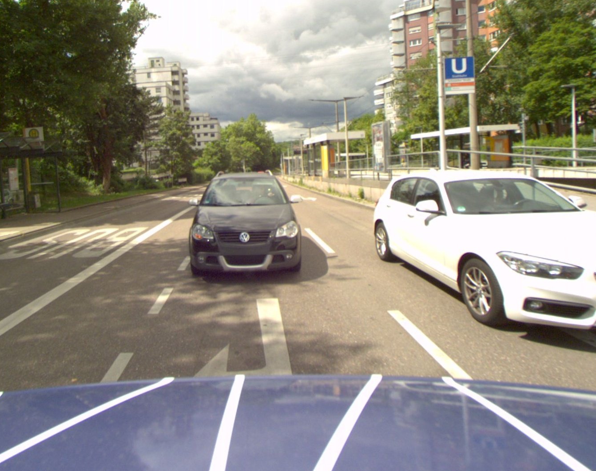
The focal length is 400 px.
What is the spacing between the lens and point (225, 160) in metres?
70.1

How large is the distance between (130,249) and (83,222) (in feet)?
17.7

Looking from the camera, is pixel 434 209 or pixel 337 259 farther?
pixel 337 259

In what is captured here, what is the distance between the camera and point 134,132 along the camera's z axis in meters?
30.3

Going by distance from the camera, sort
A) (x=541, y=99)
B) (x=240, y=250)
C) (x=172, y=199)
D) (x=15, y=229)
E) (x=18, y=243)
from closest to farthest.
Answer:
(x=240, y=250), (x=18, y=243), (x=15, y=229), (x=172, y=199), (x=541, y=99)

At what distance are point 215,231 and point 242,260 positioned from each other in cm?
69

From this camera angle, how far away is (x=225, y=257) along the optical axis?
5266 mm

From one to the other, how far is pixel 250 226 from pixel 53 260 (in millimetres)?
4636

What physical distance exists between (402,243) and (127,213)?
13650 millimetres

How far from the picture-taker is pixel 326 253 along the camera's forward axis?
809 centimetres

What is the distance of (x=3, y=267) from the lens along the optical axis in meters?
7.09

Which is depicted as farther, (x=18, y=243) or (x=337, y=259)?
(x=18, y=243)

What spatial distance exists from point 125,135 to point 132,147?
1524 mm

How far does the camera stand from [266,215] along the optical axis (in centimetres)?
622

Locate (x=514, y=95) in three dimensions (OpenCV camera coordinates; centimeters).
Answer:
(2355, -1571, 4684)

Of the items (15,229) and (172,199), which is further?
(172,199)

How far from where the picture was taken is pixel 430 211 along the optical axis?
5.97 m

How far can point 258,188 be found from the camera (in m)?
6.88

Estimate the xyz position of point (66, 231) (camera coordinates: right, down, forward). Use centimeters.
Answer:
(-701, -8, 1141)

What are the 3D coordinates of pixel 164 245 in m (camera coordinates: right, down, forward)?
(-3.12, 0.22, 9.13)

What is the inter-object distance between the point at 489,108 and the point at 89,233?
49.4m

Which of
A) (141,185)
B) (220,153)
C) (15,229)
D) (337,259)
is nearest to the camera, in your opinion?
(337,259)

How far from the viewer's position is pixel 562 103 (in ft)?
138
